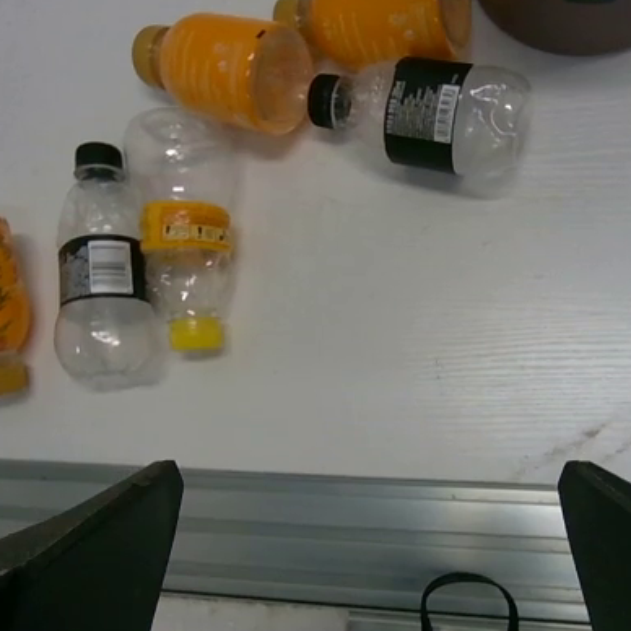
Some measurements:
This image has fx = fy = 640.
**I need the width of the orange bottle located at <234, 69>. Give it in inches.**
2 in.

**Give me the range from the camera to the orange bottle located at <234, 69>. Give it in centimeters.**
37 cm.

